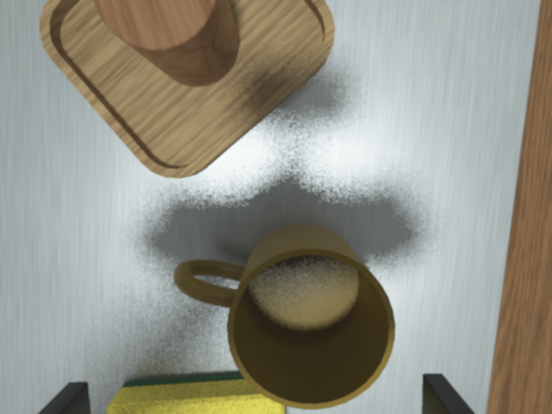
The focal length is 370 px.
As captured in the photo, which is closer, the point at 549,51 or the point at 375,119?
the point at 375,119

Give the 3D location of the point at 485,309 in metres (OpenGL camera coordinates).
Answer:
(0.141, -0.069, -0.251)

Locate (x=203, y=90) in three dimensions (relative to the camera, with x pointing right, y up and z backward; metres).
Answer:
(-0.046, 0.074, -0.237)

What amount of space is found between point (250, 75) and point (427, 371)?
231 mm

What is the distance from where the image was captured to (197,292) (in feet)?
0.606

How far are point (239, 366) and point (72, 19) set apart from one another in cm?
23.0

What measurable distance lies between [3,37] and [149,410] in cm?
25.6

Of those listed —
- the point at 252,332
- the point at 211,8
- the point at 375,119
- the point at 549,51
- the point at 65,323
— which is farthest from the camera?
the point at 549,51

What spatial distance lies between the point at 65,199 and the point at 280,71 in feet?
0.543

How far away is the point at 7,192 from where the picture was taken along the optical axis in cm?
25.0

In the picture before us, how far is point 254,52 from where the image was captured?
233mm

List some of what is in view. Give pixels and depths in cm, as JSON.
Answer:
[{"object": "tray", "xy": [174, 109], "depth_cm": 23.8}, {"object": "cylinder", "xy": [178, 35], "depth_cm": 16.0}, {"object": "mug", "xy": [300, 316], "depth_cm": 25.0}]

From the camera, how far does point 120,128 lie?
22.9 cm

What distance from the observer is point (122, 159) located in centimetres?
24.6

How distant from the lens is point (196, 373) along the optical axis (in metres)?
0.261

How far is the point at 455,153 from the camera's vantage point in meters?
0.240

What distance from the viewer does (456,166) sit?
24.1 cm

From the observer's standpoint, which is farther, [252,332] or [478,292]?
[478,292]
